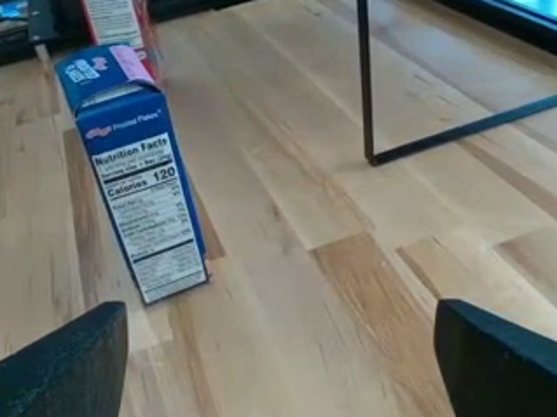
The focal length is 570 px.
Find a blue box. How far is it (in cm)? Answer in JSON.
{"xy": [112, 93], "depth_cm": 24.9}
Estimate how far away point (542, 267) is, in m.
0.294
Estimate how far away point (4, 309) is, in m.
0.337
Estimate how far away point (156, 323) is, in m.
0.309
